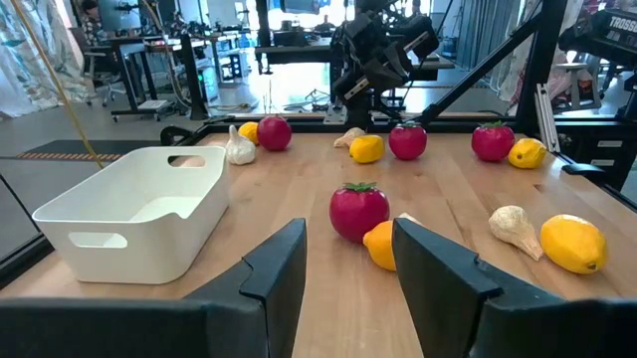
[request] Give me the depth of the red fruit at (358, 211). No need to be exact. Don't use digits.
[reply] Thirty-five centimetres
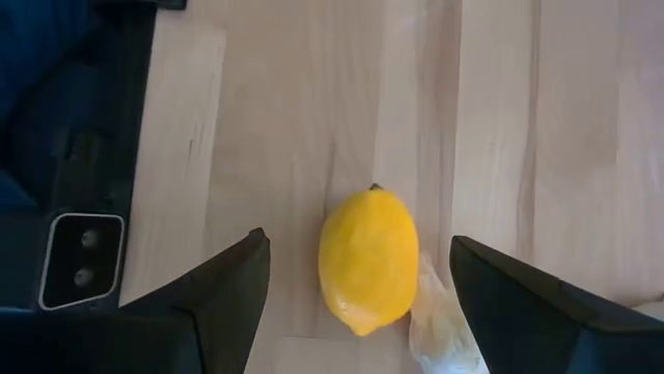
[request] Give me the depth of the lemon at (369, 258). No need to be exact. Don't use digits.
[reply] Fourteen centimetres
